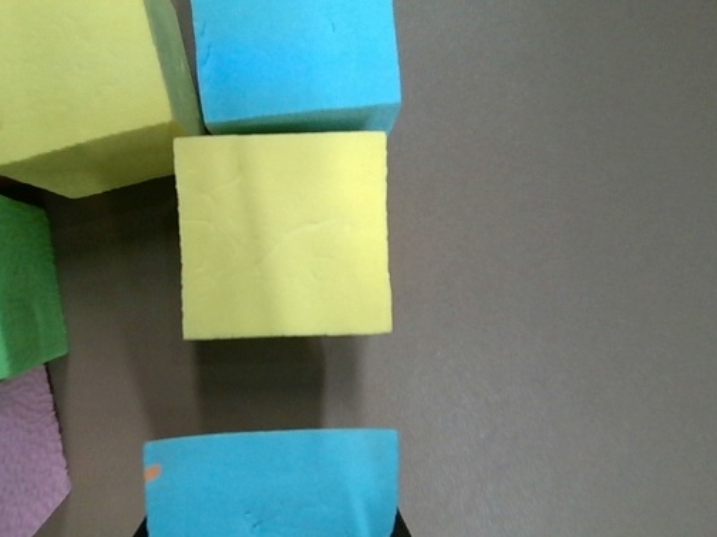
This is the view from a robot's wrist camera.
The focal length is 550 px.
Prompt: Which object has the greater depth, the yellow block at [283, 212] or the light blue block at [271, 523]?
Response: The yellow block.

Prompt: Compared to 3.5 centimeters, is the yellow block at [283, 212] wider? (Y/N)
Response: Y.

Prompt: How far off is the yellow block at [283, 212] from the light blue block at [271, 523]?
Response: 86 millimeters.

